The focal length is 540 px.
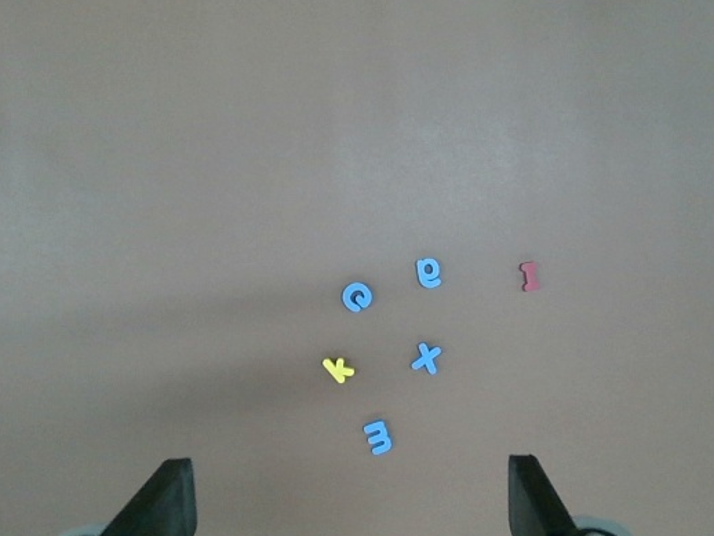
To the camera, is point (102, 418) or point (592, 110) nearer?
point (592, 110)

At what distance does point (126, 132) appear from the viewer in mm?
596

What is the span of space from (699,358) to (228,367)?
0.544 metres

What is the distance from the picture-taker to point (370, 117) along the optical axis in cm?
58.4

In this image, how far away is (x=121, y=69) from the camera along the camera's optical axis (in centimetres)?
59.0

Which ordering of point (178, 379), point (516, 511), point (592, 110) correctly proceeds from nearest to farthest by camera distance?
point (516, 511) → point (592, 110) → point (178, 379)

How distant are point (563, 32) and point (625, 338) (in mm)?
350

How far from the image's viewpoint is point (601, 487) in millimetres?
609

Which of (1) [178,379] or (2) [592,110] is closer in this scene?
(2) [592,110]

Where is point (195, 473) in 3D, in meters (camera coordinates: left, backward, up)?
(0.187, -0.625, -0.238)

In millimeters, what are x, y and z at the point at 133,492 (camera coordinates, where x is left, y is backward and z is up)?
(259, -628, -261)

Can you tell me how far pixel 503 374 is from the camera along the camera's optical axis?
602 mm

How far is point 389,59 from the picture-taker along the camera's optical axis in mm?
578

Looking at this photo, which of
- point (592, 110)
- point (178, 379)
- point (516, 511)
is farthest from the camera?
point (178, 379)

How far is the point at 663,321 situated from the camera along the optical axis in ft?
1.937

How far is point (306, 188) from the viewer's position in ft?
1.947

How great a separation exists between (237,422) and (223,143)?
314 millimetres

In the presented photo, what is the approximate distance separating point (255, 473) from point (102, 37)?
0.512m

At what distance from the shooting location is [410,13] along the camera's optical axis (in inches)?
22.58

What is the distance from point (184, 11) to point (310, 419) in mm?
470

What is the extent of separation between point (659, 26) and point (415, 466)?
565 mm

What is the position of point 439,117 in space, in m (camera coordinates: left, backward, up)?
(-0.091, -0.582, 0.165)

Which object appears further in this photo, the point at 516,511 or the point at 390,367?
the point at 390,367
